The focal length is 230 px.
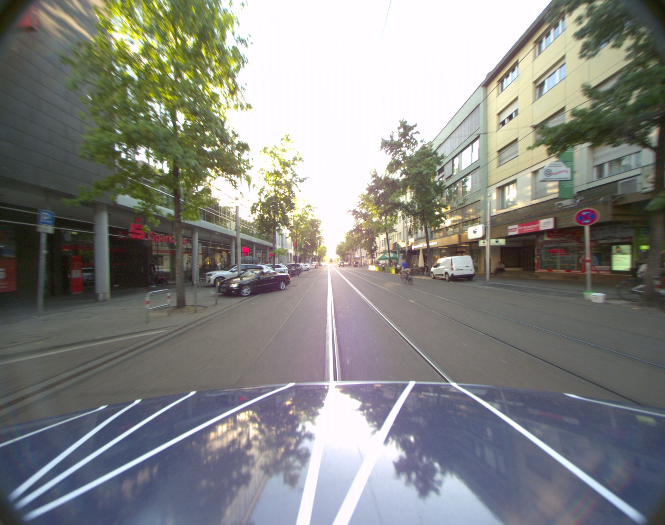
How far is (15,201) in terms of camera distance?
802cm

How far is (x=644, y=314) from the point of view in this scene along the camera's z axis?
659 centimetres

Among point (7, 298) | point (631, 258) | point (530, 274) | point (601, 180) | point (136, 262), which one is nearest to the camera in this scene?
point (7, 298)

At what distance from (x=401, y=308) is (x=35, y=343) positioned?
376 inches

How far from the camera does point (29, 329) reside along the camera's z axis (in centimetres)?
613

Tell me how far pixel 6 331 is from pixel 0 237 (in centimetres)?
559

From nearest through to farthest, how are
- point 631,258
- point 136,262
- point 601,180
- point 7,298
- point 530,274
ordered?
point 7,298, point 631,258, point 601,180, point 136,262, point 530,274

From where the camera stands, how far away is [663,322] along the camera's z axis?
19.4 ft

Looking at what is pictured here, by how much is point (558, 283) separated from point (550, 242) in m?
2.79

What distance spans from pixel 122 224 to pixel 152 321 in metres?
9.35

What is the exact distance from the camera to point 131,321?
7066 mm

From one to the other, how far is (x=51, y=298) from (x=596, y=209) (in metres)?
25.1

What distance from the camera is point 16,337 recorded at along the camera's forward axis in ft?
17.8

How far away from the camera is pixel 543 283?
13.8m

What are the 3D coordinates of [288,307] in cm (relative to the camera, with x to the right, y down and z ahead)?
(-176, 163, 905)

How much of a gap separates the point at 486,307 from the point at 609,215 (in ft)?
22.7

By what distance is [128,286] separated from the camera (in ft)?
50.8

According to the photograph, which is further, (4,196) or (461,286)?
(461,286)

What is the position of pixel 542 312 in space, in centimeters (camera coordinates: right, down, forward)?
(656, 148, 734)

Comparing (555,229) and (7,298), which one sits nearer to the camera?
(7,298)

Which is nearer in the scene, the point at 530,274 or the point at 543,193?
the point at 543,193

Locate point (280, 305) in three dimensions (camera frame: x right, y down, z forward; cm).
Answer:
(-219, 164, 950)

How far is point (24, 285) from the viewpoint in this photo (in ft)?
30.5
